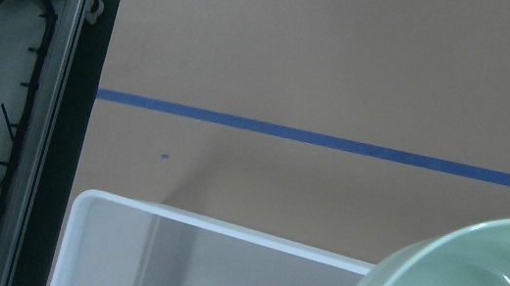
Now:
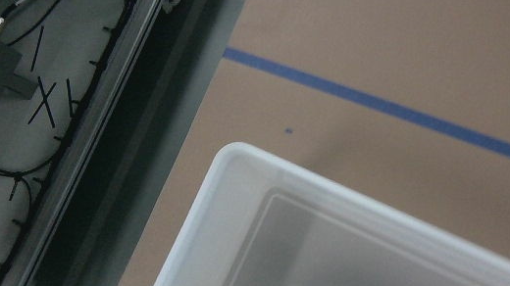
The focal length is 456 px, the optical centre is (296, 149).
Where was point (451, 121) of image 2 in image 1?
[300, 129]
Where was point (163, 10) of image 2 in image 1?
[87, 22]
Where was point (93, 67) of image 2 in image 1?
[25, 88]
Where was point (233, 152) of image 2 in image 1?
[89, 198]
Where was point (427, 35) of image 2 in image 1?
[272, 54]
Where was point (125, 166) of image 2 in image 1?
hidden
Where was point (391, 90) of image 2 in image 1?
[247, 108]
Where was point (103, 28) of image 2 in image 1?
[28, 49]
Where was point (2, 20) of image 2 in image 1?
out of view
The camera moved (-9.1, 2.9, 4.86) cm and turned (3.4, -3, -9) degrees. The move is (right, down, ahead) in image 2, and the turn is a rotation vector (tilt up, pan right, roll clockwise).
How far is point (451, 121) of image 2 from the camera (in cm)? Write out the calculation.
In image 1: (300, 129)
Lens distortion: small
Without the rotation = (300, 129) rotated by (-3.4, 3, 9) degrees = (325, 159)
Parallax in x = 325 − 451 = -126 px
Pixels from centre = 325 − 296 = 29 px
Depth = (focal length × move right − pixels from centre × move ahead) / parallax = (456 × (-9.1) − 29 × 4.86) / (-126) = (-4149.6 − 140.94) / (-126) = -4290.54 / (-126) = 34.1 cm
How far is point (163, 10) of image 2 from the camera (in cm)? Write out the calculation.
In image 1: (87, 22)
Lens distortion: small
Without the rotation = (87, 22) rotated by (-3.4, 3, 9) degrees = (138, 25)
Parallax in x = 138 − 163 = -25 px
Pixels from centre = 138 − 296 = -158 px
Depth = (focal length × move right − pixels from centre × move ahead) / parallax = (456 × (-9.1) − (-158) × 4.86) / (-25) = (-4149.6 − (-767.88)) / (-25) = -3381.72 / (-25) = 135.3 cm
